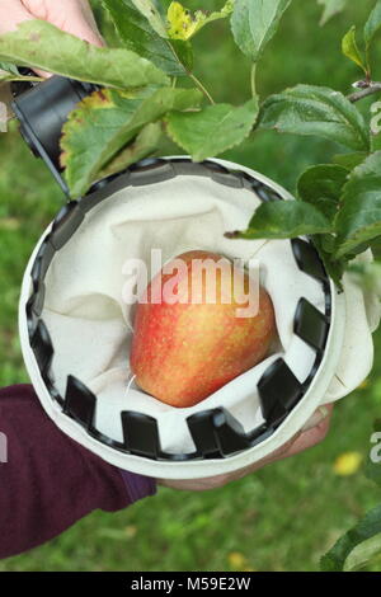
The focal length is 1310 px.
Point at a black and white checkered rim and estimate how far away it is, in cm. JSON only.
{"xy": [203, 422], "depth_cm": 66.2}
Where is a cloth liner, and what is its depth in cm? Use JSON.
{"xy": [111, 320], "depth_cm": 73.6}
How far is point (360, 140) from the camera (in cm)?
58.4
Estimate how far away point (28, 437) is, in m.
0.791
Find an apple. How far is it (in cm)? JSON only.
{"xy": [198, 329], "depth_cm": 69.8}
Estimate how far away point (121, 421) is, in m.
0.674
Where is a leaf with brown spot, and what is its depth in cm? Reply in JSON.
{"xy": [113, 127], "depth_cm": 53.6}
